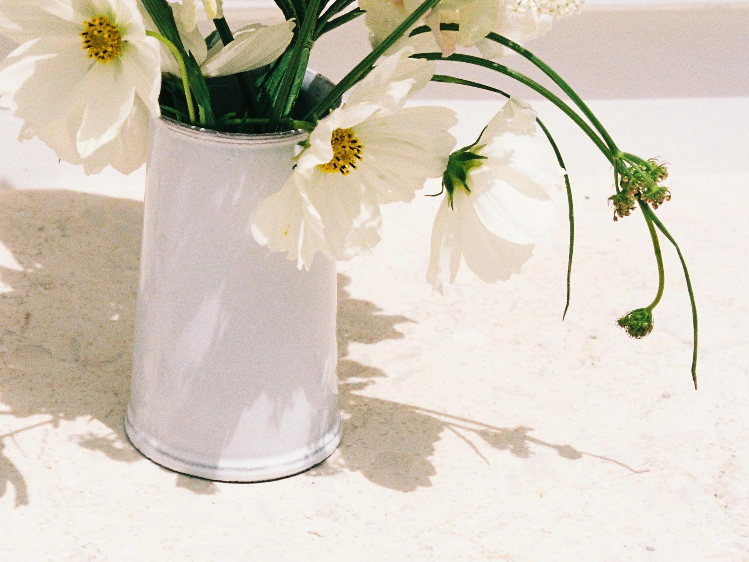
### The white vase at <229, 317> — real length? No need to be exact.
5 inches

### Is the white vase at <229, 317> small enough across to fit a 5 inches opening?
yes

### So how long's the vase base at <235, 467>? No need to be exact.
3 inches

